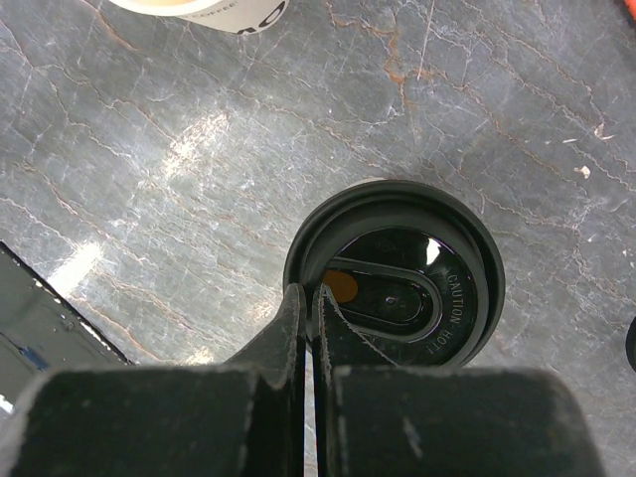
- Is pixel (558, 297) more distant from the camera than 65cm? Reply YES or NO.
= NO.
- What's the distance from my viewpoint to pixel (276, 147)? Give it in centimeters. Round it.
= 26
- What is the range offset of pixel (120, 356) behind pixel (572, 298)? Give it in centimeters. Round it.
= 5
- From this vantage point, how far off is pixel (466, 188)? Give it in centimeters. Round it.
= 26
